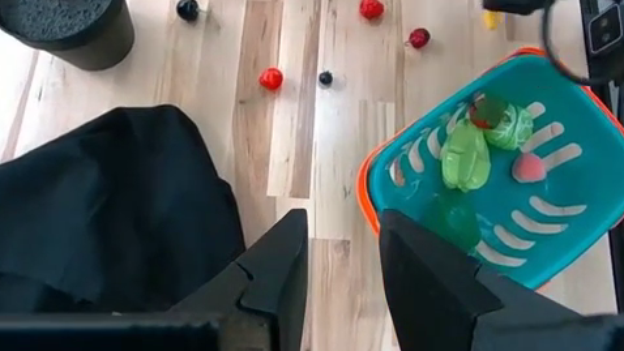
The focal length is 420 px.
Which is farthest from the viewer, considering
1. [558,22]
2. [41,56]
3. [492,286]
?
[558,22]

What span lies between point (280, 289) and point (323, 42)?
1.463 feet

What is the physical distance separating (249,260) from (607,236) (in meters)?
0.496

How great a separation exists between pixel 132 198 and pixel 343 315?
233 millimetres

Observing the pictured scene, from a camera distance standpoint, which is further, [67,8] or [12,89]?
[12,89]

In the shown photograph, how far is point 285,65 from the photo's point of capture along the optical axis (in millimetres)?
470

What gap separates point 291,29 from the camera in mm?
480

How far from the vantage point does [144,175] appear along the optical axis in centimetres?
41.5

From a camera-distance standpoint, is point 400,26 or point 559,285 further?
point 400,26

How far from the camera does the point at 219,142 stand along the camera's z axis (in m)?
0.449

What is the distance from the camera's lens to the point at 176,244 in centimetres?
39.9

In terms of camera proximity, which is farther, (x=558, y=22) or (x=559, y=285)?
(x=558, y=22)

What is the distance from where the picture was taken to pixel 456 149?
1.368 feet

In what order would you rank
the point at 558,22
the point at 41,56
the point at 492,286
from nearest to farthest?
the point at 492,286 → the point at 41,56 → the point at 558,22

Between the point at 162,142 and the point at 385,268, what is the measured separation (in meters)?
0.368

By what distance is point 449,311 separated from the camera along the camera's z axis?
6.7cm

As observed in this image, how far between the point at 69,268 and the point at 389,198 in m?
0.309

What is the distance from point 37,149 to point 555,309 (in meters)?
0.465

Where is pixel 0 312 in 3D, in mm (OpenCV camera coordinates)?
(-285, 125, 389)

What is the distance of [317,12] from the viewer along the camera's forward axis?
48.5 centimetres

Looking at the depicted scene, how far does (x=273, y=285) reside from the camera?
67 millimetres

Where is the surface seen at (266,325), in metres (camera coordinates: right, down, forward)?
(-0.006, 0.020, 0.057)

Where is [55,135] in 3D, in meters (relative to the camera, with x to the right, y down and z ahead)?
(-0.271, -0.043, 0.442)
